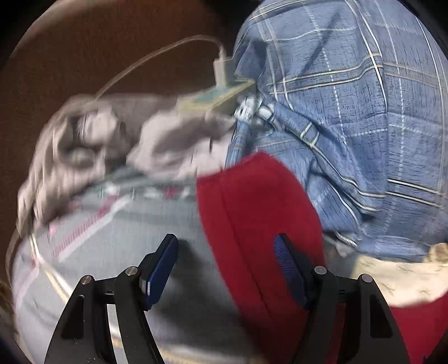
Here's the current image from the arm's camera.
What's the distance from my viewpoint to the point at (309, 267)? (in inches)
Around 3.1 in
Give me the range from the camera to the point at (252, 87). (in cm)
Around 33.8 cm
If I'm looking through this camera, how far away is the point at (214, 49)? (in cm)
Around 30.1 cm
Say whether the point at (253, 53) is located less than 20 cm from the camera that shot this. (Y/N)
N
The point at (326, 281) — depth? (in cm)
Around 6.4 cm
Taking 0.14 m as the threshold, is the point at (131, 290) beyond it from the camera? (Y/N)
N
